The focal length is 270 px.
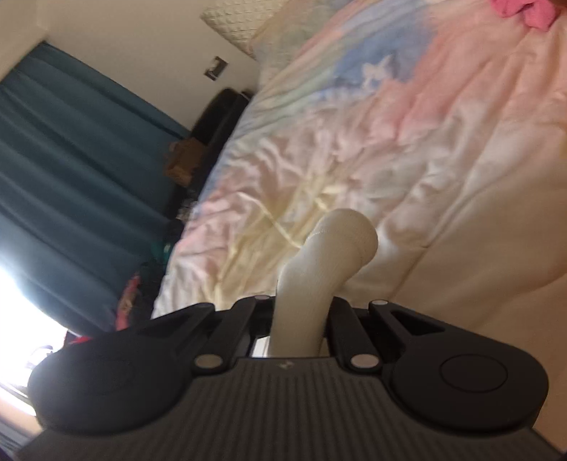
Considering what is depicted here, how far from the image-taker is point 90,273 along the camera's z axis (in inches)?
50.12

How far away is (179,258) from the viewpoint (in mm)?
627

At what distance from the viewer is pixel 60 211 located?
3.945 feet

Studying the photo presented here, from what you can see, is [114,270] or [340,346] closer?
[340,346]

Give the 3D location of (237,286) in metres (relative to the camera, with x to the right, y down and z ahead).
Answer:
(-0.067, 0.081, 0.384)

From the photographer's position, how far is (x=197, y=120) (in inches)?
67.35

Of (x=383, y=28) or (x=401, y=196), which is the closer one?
(x=401, y=196)

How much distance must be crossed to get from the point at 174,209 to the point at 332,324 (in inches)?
69.08

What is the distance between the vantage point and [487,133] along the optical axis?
0.534 ft

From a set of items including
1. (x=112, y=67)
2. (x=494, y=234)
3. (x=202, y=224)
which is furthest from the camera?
(x=112, y=67)

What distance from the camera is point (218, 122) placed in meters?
1.49

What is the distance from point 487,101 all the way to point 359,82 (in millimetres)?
242

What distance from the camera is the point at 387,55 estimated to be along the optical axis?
0.33 meters

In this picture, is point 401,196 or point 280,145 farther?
point 280,145

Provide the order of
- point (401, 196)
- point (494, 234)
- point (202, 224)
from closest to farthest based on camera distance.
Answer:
point (494, 234) < point (401, 196) < point (202, 224)

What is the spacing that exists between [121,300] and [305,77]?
58.58 inches

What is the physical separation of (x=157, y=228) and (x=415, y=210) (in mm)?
1647

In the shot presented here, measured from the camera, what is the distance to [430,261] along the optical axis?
172 millimetres

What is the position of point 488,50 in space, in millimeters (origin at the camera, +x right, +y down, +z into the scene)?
(228, -199, 179)

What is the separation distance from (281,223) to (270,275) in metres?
0.09

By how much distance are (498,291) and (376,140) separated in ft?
0.75

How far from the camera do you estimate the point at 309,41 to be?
0.66 metres

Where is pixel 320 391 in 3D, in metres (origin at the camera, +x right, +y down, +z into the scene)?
(0.008, 0.034, 0.049)
